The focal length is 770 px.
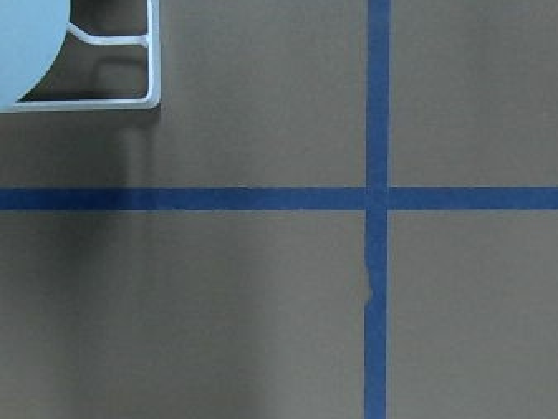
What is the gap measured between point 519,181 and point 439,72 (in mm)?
59

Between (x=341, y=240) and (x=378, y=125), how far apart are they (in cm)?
5.3

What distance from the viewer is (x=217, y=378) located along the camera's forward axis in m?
0.337

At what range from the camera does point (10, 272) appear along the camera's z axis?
34.8cm

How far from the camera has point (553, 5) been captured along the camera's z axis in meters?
0.330

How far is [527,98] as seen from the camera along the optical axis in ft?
1.081

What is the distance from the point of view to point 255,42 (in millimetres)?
341

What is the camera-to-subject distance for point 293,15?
340mm

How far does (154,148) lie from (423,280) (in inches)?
5.18

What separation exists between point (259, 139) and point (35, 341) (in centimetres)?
13.4

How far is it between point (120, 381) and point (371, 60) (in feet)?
0.591

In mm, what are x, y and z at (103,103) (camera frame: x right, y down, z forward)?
(-76, -46, 340)

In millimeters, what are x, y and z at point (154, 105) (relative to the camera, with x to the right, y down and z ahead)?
(-54, -45, 343)

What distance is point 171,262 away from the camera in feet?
1.119

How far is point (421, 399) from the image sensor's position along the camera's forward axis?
0.329 metres

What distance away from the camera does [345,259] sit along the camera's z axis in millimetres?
334

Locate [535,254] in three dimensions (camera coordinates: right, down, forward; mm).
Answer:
(111, 19, 327)

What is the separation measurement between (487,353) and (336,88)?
0.437 feet
